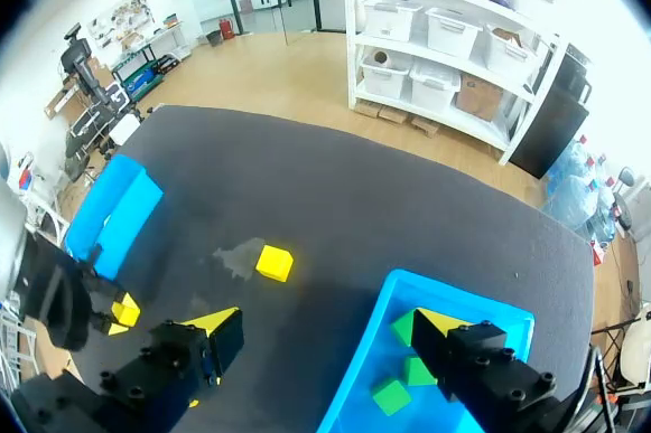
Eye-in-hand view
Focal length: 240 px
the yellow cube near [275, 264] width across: 4 cm
